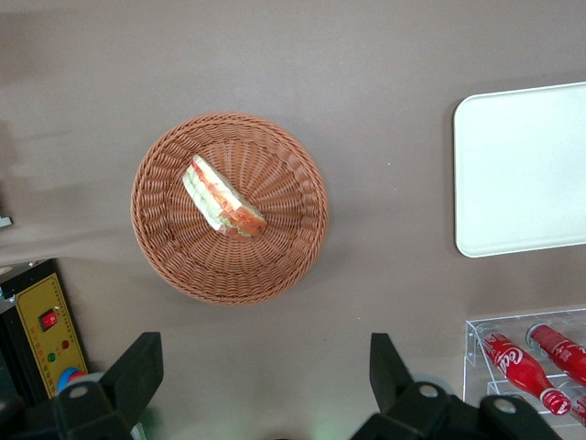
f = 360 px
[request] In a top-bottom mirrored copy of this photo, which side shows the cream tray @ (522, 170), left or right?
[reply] right
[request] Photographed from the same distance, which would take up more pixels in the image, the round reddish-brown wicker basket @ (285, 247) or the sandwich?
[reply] the round reddish-brown wicker basket
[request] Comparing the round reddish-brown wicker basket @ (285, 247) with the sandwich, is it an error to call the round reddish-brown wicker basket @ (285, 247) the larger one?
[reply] no
